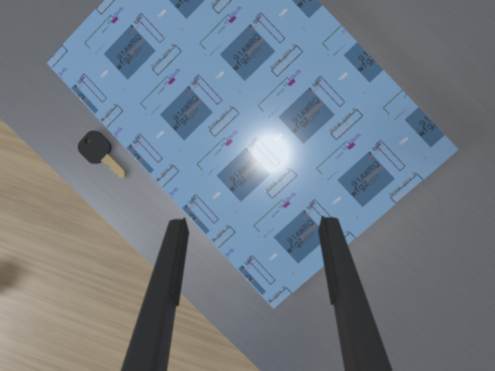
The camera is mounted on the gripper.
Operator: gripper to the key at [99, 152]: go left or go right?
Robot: Left
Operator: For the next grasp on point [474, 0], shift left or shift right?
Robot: Right
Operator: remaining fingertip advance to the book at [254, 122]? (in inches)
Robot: Roughly 3.3 inches
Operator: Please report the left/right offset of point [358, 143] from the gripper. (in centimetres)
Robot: 6.4 centimetres right
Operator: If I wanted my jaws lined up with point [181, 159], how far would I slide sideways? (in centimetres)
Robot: 4.4 centimetres left
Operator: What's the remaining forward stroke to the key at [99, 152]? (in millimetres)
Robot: Roughly 86 millimetres
